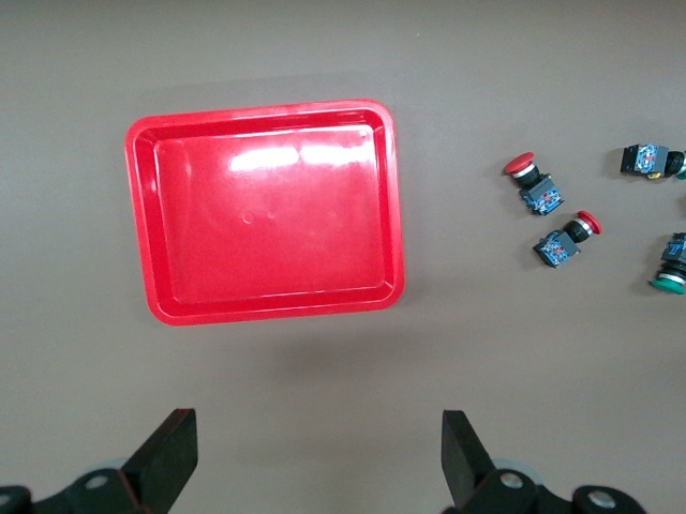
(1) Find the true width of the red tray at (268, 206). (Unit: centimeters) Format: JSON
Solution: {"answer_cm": 32.7}
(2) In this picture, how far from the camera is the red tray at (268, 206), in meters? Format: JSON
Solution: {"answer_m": 0.545}
